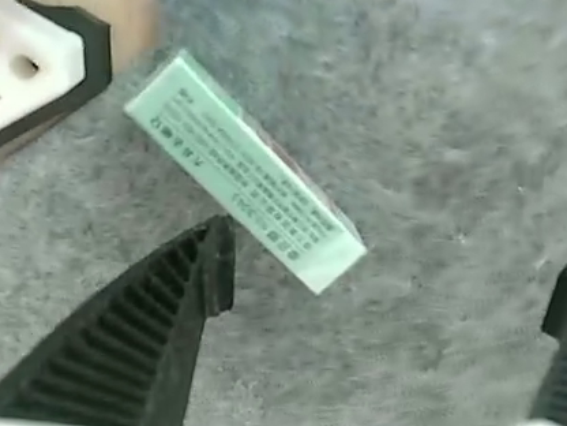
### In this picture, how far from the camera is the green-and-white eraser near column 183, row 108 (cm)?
Roughly 12 centimetres from the viewpoint.

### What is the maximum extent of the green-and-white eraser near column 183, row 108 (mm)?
57 millimetres or so.

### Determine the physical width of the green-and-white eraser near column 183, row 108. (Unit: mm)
17 millimetres

